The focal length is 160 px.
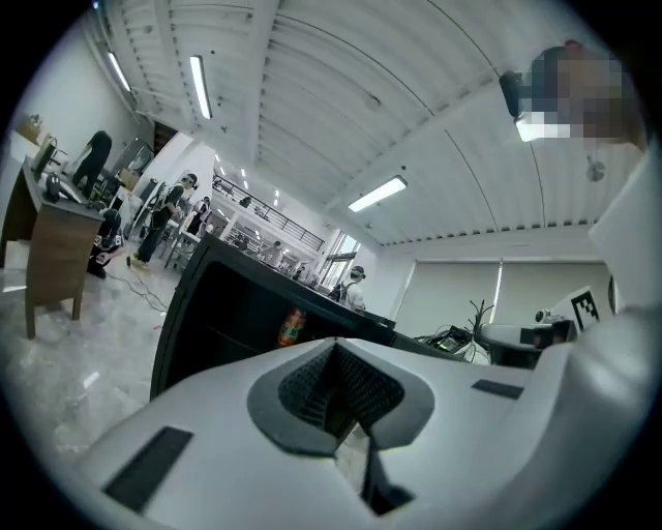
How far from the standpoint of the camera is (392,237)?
10.735 ft

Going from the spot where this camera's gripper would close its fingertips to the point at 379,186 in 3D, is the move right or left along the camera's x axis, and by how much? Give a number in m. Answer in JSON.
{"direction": "right", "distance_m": 0.572}

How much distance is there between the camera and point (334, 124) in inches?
58.05

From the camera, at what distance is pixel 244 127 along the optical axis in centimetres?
192.1

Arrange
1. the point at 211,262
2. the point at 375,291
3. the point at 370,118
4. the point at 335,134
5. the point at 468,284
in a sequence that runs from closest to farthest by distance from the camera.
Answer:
the point at 211,262, the point at 370,118, the point at 335,134, the point at 468,284, the point at 375,291

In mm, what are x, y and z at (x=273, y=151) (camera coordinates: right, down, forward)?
(-1014, -1956, 2328)

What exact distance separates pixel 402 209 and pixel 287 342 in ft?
8.346

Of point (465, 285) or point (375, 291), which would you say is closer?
point (465, 285)

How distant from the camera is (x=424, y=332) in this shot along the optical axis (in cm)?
236.1

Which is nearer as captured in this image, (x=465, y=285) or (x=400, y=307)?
(x=465, y=285)

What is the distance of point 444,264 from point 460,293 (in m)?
0.622

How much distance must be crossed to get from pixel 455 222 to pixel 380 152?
148.9cm

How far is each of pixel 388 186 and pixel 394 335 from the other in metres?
1.823

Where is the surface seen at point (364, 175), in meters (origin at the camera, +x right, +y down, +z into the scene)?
(0.462, -1.211, 1.985)

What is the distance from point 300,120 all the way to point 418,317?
358.6 centimetres

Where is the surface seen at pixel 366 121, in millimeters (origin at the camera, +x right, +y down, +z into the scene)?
(371, -1479, 1291)

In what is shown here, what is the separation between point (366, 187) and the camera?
226.6 cm

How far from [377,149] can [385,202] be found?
94.4 cm

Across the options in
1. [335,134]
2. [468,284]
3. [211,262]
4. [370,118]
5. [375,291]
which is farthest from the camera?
[375,291]

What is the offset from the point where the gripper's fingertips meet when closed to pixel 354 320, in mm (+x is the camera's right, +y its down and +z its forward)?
(32, 47, 150)

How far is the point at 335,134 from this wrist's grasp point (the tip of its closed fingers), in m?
2.207

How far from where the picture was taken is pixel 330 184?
102.37 inches

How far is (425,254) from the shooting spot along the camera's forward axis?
8.842 feet

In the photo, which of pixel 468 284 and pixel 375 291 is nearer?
pixel 468 284

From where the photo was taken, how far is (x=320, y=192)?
9.667 ft

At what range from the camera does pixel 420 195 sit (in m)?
1.871

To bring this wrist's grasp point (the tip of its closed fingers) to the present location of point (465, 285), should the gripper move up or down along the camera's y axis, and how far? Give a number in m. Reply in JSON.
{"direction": "down", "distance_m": 0.311}
